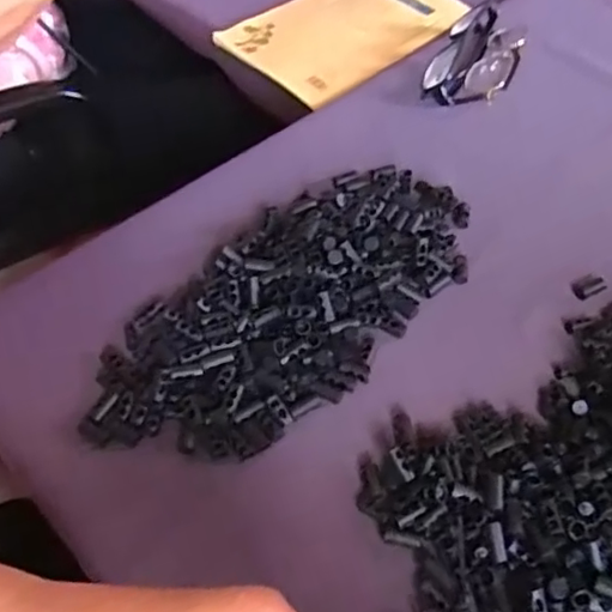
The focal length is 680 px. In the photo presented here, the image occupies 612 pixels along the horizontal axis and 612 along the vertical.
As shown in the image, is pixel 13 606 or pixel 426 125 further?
pixel 426 125

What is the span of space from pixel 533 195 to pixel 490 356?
0.531 feet

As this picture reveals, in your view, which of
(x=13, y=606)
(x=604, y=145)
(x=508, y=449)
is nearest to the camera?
(x=13, y=606)

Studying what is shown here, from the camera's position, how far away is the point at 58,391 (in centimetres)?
39.0

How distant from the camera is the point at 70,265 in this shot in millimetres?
441

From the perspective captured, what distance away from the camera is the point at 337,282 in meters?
0.415

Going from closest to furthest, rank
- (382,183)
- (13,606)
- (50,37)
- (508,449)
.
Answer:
1. (13,606)
2. (508,449)
3. (382,183)
4. (50,37)

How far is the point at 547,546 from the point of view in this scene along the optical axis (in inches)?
12.62

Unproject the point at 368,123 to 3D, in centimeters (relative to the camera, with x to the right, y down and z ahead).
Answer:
(4.9, -14.2, 53.7)

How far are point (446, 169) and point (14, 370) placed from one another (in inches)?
13.02

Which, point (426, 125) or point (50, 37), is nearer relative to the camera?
point (426, 125)

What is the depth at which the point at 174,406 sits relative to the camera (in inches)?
14.81

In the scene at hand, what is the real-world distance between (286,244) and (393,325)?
83mm

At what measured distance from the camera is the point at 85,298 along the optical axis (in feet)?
1.398

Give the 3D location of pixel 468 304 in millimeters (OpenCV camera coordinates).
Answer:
(102, -1, 429)

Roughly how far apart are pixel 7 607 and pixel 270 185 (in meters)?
0.333

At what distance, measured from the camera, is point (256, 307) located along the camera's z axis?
1.323ft

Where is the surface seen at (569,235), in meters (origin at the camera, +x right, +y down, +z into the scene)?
(0.185, -0.050, 0.481)

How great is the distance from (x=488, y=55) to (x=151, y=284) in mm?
354

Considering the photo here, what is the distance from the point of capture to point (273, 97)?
0.731 metres

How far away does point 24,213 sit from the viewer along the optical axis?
75.9cm

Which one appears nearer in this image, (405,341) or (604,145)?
(405,341)

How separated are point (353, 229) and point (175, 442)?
17.5 centimetres
